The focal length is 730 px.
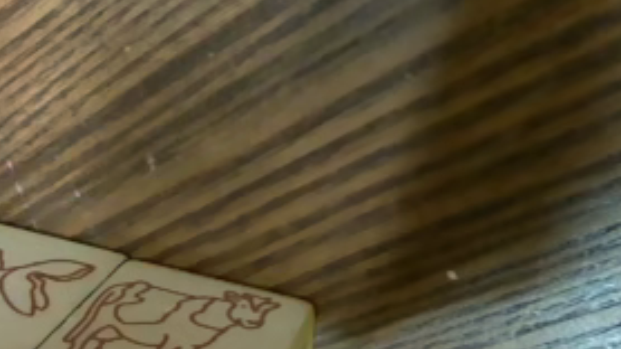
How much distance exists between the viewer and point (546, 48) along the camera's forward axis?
8.2cm

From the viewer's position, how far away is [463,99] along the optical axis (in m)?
0.088

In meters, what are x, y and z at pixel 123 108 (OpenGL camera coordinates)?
(-0.026, 0.009, -0.103)

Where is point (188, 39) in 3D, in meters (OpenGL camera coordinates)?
(-0.016, 0.018, -0.096)

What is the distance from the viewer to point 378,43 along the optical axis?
0.088 metres

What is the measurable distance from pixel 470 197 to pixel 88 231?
60 millimetres

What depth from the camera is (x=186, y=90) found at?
99 mm

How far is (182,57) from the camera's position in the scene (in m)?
0.097

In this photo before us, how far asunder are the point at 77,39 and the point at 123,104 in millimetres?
11

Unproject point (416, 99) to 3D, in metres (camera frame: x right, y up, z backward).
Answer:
(0.013, 0.009, -0.090)

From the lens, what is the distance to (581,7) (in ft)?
0.261

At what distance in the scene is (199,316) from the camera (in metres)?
0.101

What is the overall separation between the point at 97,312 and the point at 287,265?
0.027 meters

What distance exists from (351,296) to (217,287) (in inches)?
0.78

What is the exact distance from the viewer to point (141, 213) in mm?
110

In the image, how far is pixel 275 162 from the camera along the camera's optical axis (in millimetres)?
99

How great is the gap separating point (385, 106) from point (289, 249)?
0.087 ft
